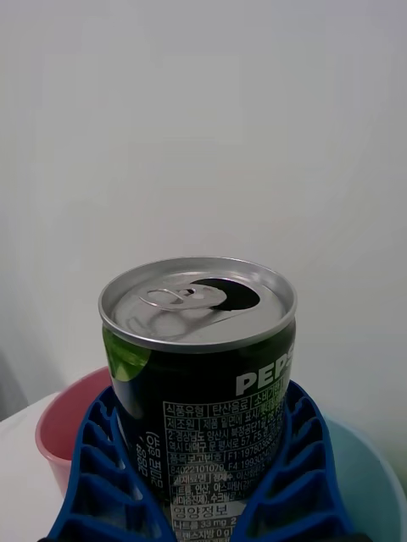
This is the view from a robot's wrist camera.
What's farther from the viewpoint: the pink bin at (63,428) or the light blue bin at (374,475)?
The pink bin

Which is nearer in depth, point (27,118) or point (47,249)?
Point (27,118)

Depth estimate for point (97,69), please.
34.7 cm

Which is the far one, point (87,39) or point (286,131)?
Point (87,39)

